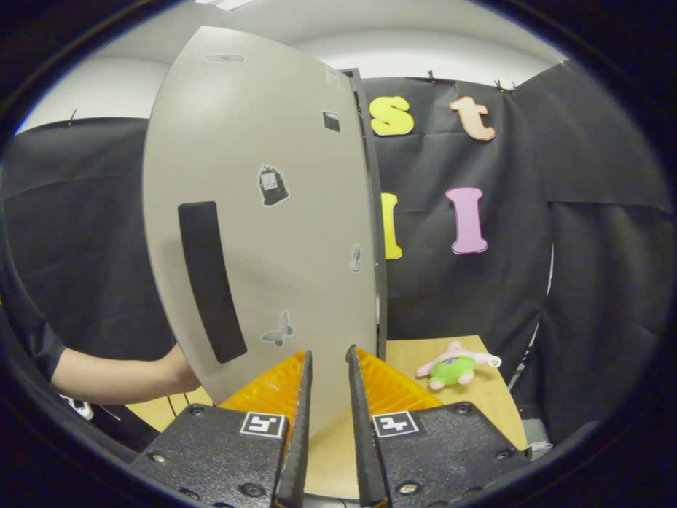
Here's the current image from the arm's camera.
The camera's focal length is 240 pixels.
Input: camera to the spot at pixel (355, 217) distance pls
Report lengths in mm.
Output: 388mm.
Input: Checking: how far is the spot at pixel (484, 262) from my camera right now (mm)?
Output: 841mm.
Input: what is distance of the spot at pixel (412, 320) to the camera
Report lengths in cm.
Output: 94.8cm.
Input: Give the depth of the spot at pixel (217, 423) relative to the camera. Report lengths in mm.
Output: 56mm.
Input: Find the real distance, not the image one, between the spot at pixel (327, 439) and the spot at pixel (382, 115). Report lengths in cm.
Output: 138.7cm.
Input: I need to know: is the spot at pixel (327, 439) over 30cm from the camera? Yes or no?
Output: Yes.
